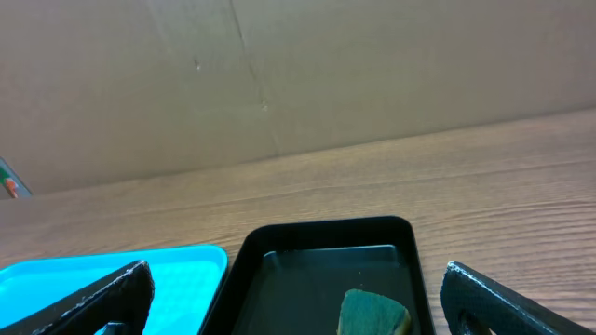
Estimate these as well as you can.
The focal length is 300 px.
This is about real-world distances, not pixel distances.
- how far between point [105, 80] and point [426, 67]
Tell me briefly.
- ~62.8 centimeters
- how far between point [519, 95] and point [41, 295]
Tell me briefly.
- ~81.9 centimeters
- how far between point [504, 126] and point [203, 87]
Tell me briefly.
- ~56.4 centimeters
- Depth reading at point [426, 67]? Tell me briefly.
- Maybe 52.7 centimeters.
